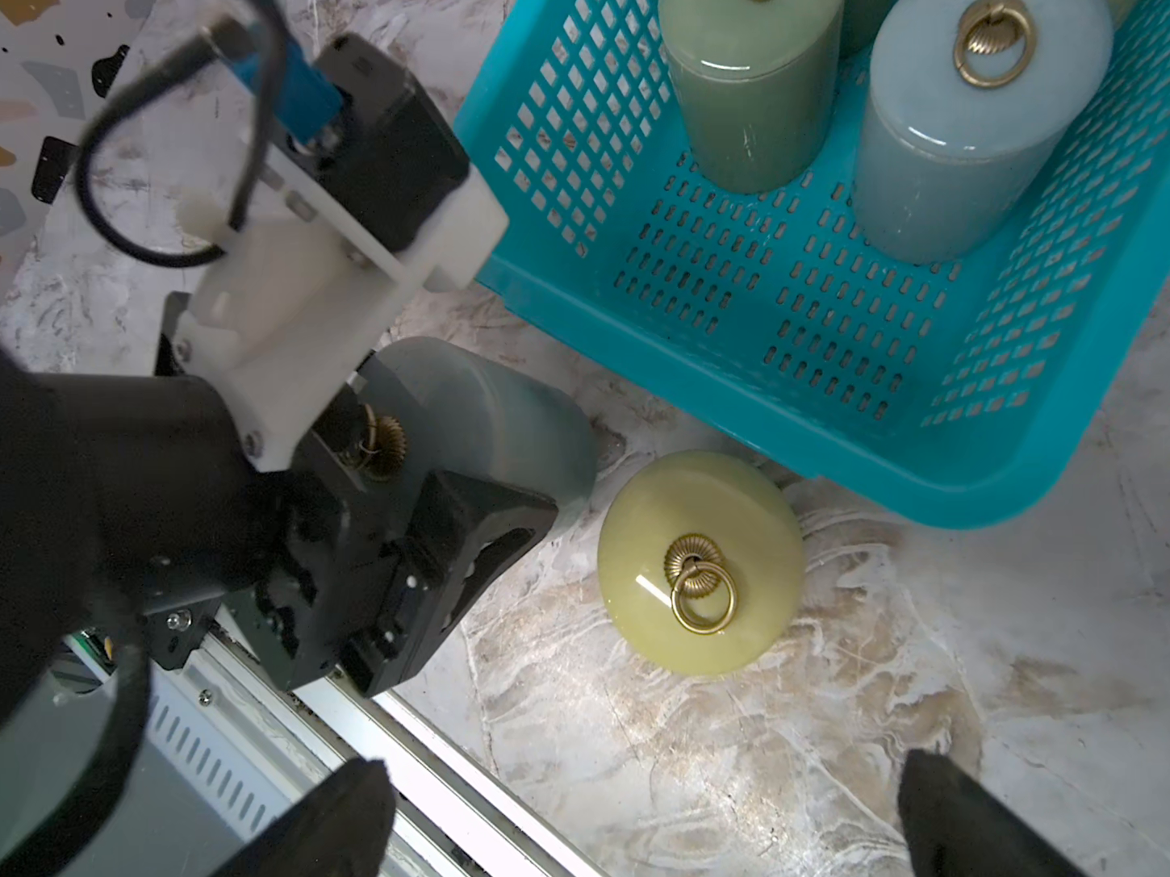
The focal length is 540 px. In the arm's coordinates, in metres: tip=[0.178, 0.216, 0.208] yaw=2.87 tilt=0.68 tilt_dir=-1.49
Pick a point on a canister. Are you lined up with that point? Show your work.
Canister: pixel (985, 68)
Spot straight below the gripper: (731, 673)
Offset right in the picture ≈ 0.095 m
Offset up in the picture ≈ 0.198 m
Picture right, in the arm's axes = (cos(yaw), sin(yaw)) = (cos(2.87), sin(2.87)) = (-0.963, 0.268)
Picture up, in the arm's axes = (-sin(yaw), cos(yaw)) = (-0.268, -0.963)
Move = offset right × picture right + offset up × picture up = 0.095 × (-0.963, 0.268) + 0.198 × (-0.268, -0.963) = (-0.145, -0.165) m
Target = tip + move = (0.178, 0.216) + (-0.145, -0.165) = (0.033, 0.051) m
Distance to move = √((-0.145)² + (-0.165)²) = 0.220 m
Lined up (within 0.02 m)? 0.220 ≥ 0.02, so no
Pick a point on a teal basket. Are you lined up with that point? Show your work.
Teal basket: pixel (921, 385)
Spot straight below the gripper: (731, 673)
Offset right in the picture ≈ 0.087 m
Offset up in the picture ≈ 0.121 m
Picture right, in the arm's axes = (cos(yaw), sin(yaw)) = (cos(2.87), sin(2.87)) = (-0.963, 0.268)
Picture up, in the arm's axes = (-sin(yaw), cos(yaw)) = (-0.268, -0.963)
Move = offset right × picture right + offset up × picture up = 0.087 × (-0.963, 0.268) + 0.121 × (-0.268, -0.963) = (-0.116, -0.093) m
Target = tip + move = (0.178, 0.216) + (-0.116, -0.093) = (0.062, 0.123) m
Distance to move = √((-0.116)² + (-0.093)²) = 0.149 m
Lined up (within 0.02 m)? 0.149 ≥ 0.02, so no
